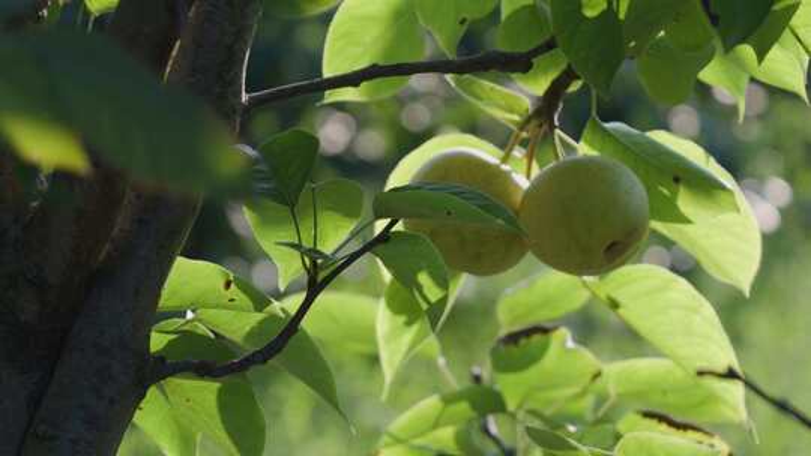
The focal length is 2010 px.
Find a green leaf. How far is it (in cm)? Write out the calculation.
Pixel: (717, 233)
Edges: (672, 134), (747, 294)
Size in the image = √((747 − 672)² + (294 − 134)²) = 177 px
Real size ≈ 9.3 cm
Depth = focal length × real size ÷ size in the image = 2010 × 9.3 ÷ 177 = 105.6 cm
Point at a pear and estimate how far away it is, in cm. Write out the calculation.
Pixel: (584, 215)
Edges: (521, 224), (648, 207)
Size in the image = √((648 − 521)² + (224 − 207)²) = 128 px
Real size ≈ 6.3 cm
Depth = focal length × real size ÷ size in the image = 2010 × 6.3 ÷ 128 = 98.9 cm
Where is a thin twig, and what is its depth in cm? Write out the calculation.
Pixel: (404, 69)
Edges: (245, 99), (554, 45)
Size in the image = √((554 − 245)² + (99 − 45)²) = 314 px
Real size ≈ 14.3 cm
Depth = focal length × real size ÷ size in the image = 2010 × 14.3 ÷ 314 = 91.5 cm
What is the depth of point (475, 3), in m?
1.01
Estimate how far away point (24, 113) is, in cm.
53.9
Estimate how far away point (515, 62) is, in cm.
93.8
